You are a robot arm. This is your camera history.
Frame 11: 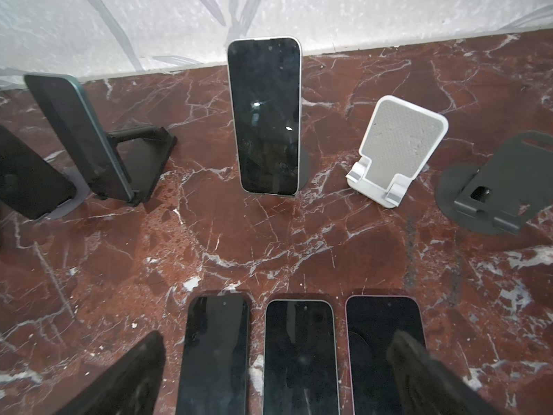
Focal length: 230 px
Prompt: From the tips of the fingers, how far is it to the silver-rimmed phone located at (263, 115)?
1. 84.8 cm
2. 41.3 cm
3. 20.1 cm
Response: 3.

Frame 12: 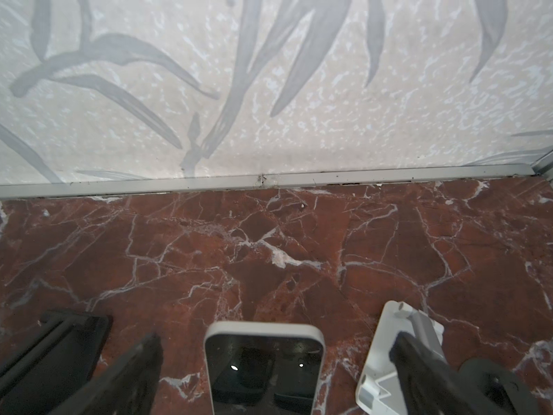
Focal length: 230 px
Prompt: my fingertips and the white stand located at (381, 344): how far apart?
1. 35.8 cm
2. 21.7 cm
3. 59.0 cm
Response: 2.

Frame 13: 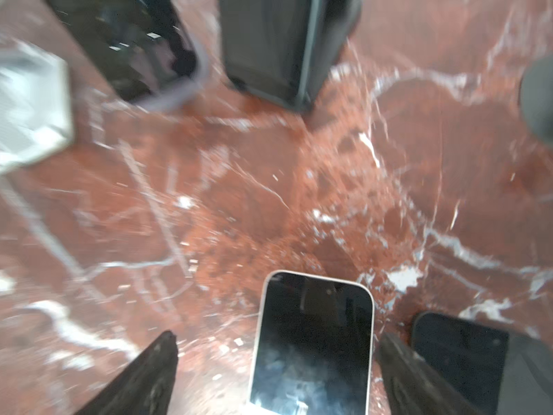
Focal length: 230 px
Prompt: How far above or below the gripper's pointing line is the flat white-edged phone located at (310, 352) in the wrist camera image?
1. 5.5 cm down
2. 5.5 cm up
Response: 1.

